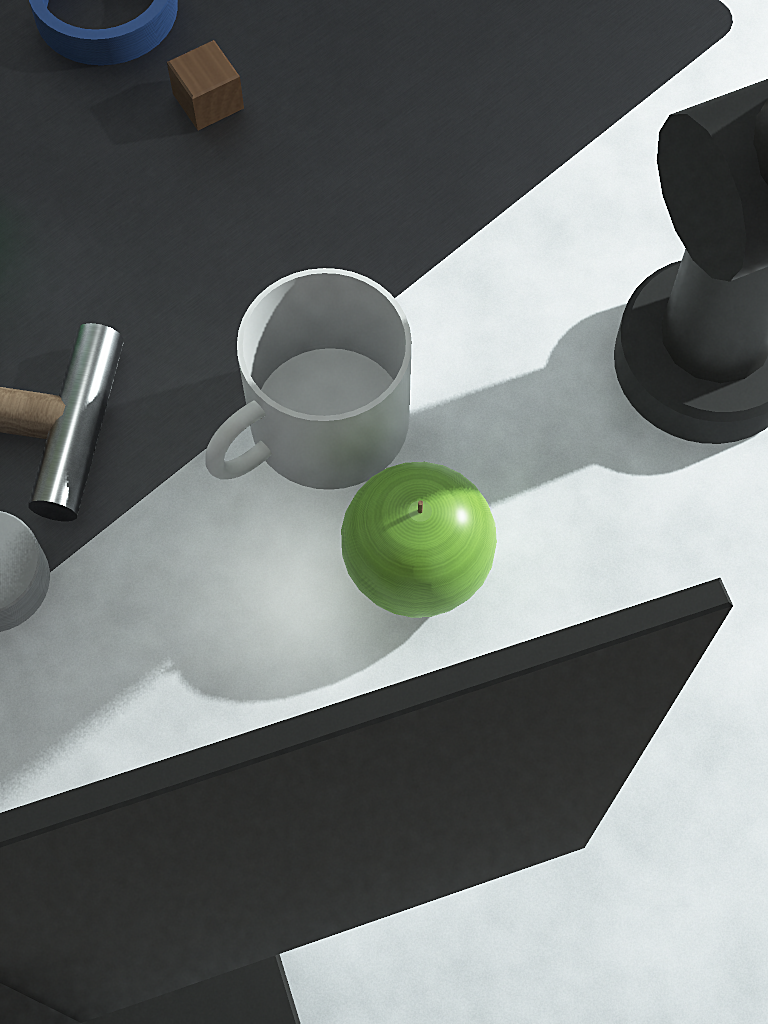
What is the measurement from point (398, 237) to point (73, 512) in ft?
0.838

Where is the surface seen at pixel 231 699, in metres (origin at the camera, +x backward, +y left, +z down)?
(-0.798, 0.080, 0.098)

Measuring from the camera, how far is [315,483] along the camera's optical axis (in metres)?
0.839

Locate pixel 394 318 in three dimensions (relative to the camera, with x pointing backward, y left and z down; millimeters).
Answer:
(-805, -6, -102)

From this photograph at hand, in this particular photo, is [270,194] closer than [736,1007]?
No

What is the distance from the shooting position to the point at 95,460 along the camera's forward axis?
852 mm

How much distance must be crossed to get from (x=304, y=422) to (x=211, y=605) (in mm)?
118

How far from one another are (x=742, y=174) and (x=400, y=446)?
26.3cm

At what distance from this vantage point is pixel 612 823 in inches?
30.42

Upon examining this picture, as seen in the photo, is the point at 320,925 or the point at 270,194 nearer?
the point at 320,925

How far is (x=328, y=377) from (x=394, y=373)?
39mm

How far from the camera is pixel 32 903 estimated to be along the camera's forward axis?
0.418 m

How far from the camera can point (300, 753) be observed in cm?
37.0

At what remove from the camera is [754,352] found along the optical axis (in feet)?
2.646

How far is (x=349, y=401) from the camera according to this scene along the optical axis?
0.862 meters

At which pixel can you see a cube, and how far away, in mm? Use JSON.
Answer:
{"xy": [205, 85], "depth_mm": 915}

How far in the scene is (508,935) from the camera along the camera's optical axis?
751mm

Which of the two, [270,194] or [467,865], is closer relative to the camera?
[467,865]
